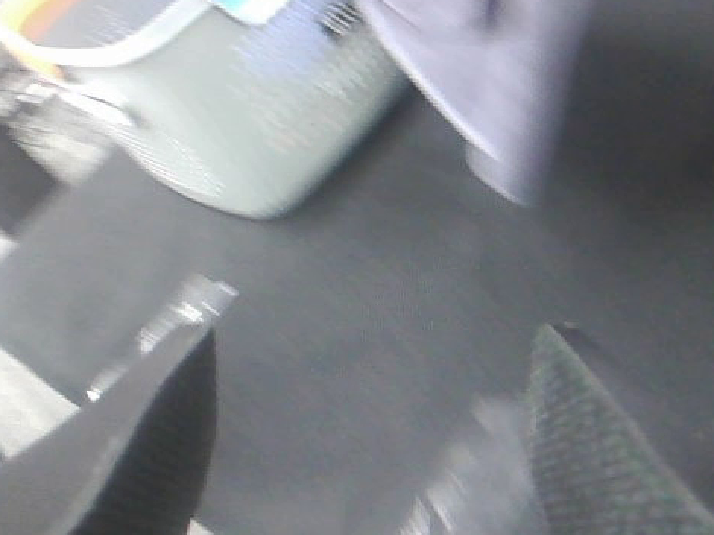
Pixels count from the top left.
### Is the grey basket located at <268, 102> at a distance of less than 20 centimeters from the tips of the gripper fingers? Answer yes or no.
no

